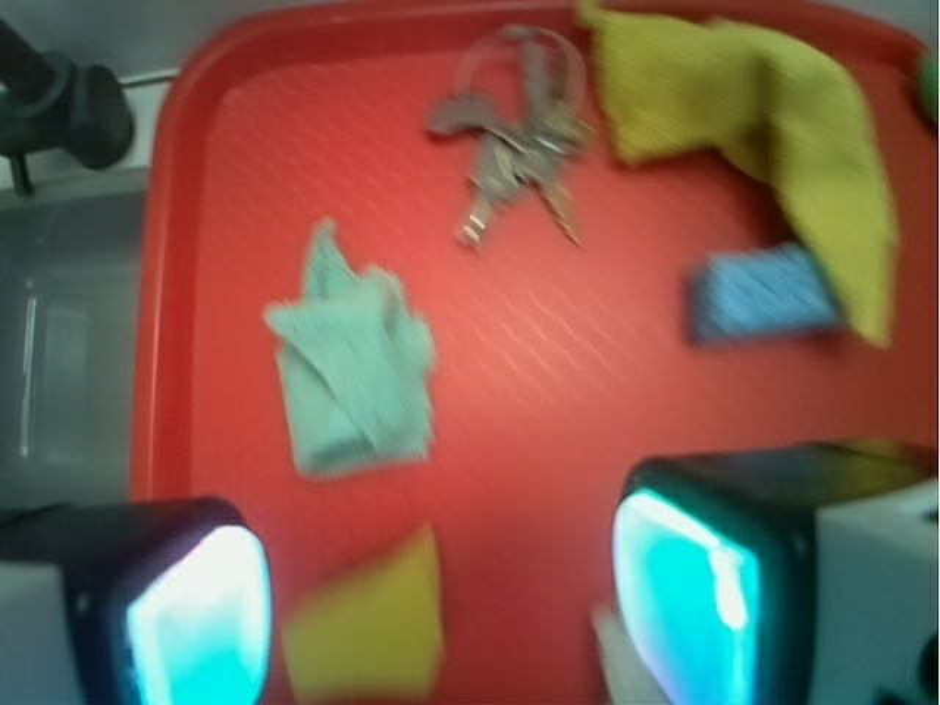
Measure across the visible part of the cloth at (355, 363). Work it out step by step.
Physical size ≈ 10.9 cm
Edge pixels: (327, 221), (375, 463)
Size in the image = sqrt((375 - 327)^2 + (463 - 221)^2) = 247 px
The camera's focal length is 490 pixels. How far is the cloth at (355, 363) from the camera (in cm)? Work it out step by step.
Distance from the camera = focal length * physical size / size in the image = 490 * 10.9 / 247 = 21.6 cm
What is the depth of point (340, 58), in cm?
22.7
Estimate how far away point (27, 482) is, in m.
0.22
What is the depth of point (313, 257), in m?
0.21
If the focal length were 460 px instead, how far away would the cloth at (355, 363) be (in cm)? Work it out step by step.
Distance from the camera = focal length * physical size / size in the image = 460 * 10.9 / 247 = 20.3 cm
